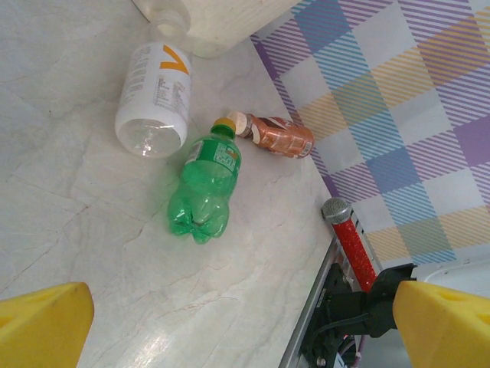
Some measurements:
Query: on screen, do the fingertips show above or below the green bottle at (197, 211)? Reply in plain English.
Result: In the frame, the fingertips are below the green bottle at (197, 211).
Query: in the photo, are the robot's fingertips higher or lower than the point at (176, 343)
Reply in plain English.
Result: The robot's fingertips are higher in the photo.
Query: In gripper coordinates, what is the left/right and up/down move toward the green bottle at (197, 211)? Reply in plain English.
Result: It's 40 millimeters to the left and 73 millimeters down.
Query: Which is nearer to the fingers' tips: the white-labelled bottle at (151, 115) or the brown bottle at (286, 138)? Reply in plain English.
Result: The white-labelled bottle is nearest.
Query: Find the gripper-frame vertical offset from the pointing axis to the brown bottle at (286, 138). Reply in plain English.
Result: The up/down move of the end effector in its own frame that lines it up with the brown bottle at (286, 138) is 69 millimeters down.
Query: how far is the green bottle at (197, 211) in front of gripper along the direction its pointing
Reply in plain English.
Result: 174 millimeters or so.
